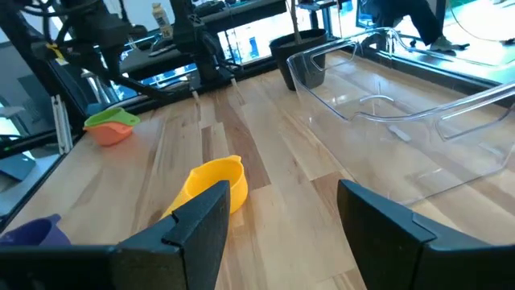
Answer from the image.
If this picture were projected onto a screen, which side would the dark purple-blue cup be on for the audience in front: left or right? left
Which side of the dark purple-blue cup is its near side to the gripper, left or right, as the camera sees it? right
